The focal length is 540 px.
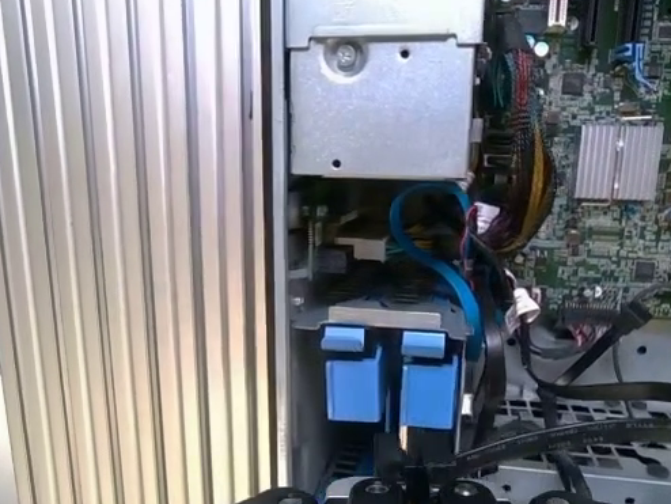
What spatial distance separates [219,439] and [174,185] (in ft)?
0.630

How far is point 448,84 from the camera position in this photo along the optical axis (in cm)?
18.0

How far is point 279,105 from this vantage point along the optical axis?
0.619ft

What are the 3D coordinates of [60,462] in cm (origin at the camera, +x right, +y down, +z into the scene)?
(-22.6, 17.3, 44.0)

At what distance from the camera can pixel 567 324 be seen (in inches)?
12.48

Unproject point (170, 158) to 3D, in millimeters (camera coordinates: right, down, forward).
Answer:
(-115, -65, 385)

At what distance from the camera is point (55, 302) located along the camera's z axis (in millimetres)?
422

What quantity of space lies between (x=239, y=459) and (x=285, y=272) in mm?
260

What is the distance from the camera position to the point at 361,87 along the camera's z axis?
0.186 m

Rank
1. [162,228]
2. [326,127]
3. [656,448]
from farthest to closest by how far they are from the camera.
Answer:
1. [162,228]
2. [656,448]
3. [326,127]

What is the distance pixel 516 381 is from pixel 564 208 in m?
0.110

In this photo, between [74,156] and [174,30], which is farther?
[74,156]

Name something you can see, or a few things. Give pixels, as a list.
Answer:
- wire (582, 434)

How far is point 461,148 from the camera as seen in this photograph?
0.596 ft

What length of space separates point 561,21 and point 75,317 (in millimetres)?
385

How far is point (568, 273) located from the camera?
1.042ft

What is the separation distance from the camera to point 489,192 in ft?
0.973

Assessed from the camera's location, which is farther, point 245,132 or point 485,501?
point 245,132
